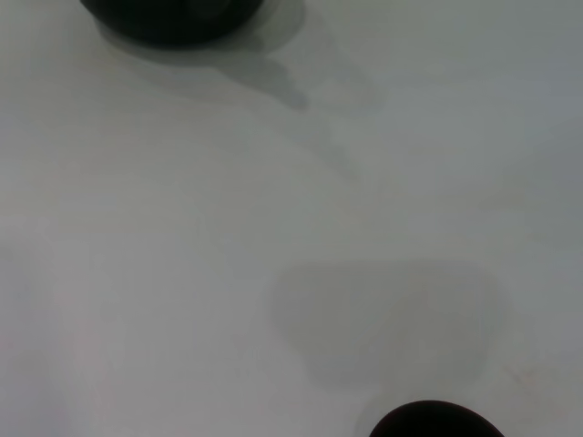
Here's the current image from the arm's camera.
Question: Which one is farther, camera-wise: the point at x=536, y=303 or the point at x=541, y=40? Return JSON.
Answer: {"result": "point at x=541, y=40"}

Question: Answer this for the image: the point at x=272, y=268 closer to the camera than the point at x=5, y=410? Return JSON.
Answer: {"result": false}

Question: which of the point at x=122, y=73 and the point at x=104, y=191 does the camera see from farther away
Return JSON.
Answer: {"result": "point at x=122, y=73"}

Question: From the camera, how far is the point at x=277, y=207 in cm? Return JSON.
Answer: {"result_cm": 27.1}

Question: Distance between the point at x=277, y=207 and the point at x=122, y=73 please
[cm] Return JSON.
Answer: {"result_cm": 13.8}

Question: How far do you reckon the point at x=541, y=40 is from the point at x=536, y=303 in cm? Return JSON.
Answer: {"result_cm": 21.9}

